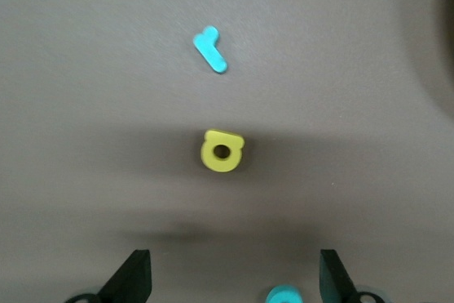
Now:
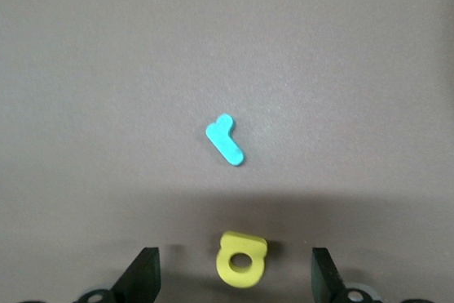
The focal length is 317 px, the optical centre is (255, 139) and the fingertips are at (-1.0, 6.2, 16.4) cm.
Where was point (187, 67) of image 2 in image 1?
out of view
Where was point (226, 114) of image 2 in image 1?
[211, 26]
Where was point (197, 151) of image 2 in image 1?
[185, 58]
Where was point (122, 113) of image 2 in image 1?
[114, 20]
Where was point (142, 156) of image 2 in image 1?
[134, 61]
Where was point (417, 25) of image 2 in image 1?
out of view
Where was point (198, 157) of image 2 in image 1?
[186, 63]
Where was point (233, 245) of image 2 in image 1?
[215, 139]
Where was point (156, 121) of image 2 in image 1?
[146, 29]
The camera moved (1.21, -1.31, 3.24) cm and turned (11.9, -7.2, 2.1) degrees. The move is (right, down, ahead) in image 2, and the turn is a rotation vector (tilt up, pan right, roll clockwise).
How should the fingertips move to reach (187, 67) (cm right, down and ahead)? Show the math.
In image 1: out of view, so can't triangulate
Depth by eye ≈ 17.4 cm
Right of the camera = (x - centre x) × depth / focal length = (187 - 255) × 17.4 / 317 = -3.7 cm
Down from the camera = (y - centre y) × depth / focal length = (67 - 139) × 17.4 / 317 = -4.0 cm
Offset = (right, down, depth) - fingertips = (-3.7, -4.0, 17.4) - (-1.0, 6.2, 16.4) = (-2.7, -10.2, 1.0) cm
Between the fingers? no
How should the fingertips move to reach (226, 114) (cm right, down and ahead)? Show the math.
In image 1: (211, 26)
Lens distortion: small
Without the rotation = (211, 26) rotated by (-11.9, 7.2, -2.1) degrees = (250, 98)
Parallax in x = 250 - 226 = 24 px
Pixels from centre = 250 - 255 = -5 px
Depth = (focal length × move right - pixels from centre × move ahead) / parallax = (317 × 1.21 - (-5) × 3.24) / 24 = (383.57 - (-16.2)) / 24 = 399.77 / 24 = 16.7 cm
Right of the camera = (x - centre x) × depth / focal length = (226 - 255) × 16.7 / 317 = -1.5 cm
Down from the camera = (y - centre y) × depth / focal length = (114 - 139) × 16.7 / 317 = -1.3 cm
Offset = (right, down, depth) - fingertips = (-1.5, -1.3, 16.7) - (-1.0, 6.2, 16.4) = (-0.5, -7.5, 0.3) cm
Between the fingers? no
